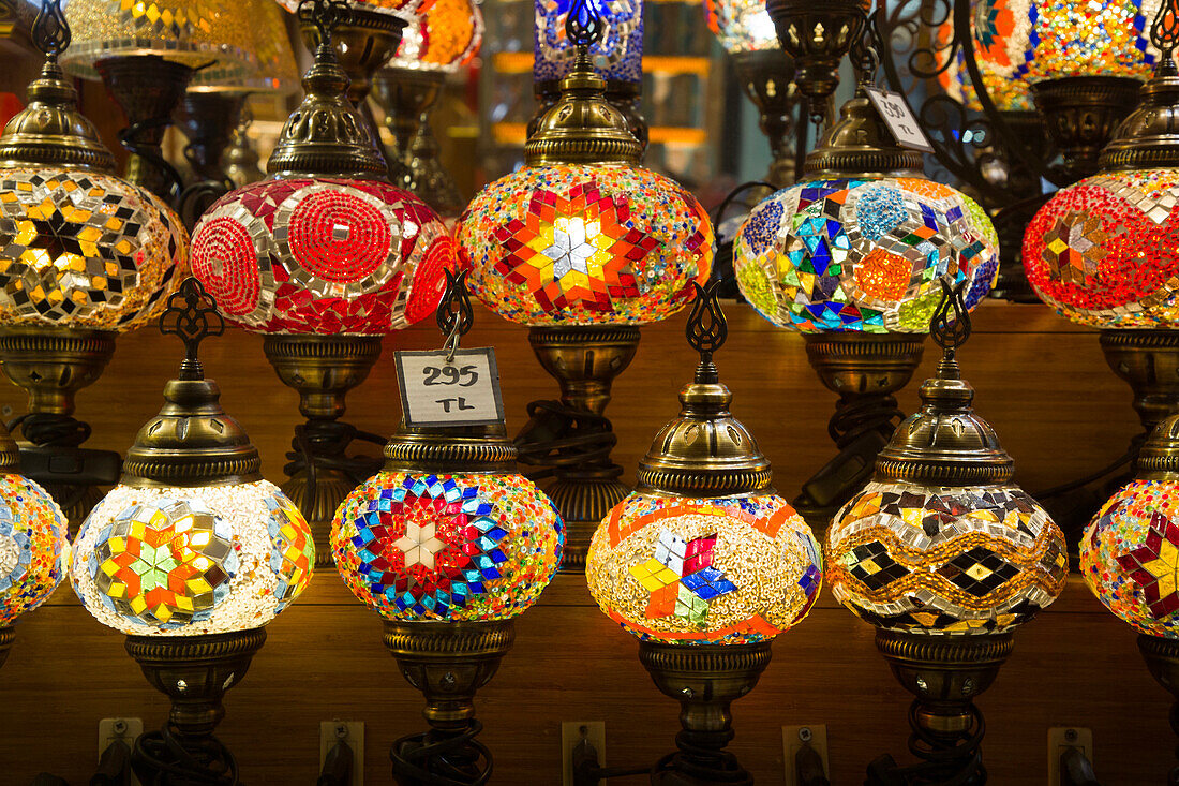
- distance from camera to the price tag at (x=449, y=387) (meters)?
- around 1.120 meters
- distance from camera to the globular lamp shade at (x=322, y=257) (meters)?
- around 1.184 meters
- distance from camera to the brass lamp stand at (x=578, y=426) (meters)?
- around 1.301 meters
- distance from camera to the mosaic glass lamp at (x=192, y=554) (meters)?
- around 1.079 meters
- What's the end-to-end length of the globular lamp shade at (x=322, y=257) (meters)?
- around 0.162 meters
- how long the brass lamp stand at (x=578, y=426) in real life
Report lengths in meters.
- around 0.162 meters
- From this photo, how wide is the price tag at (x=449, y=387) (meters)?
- around 0.059 meters
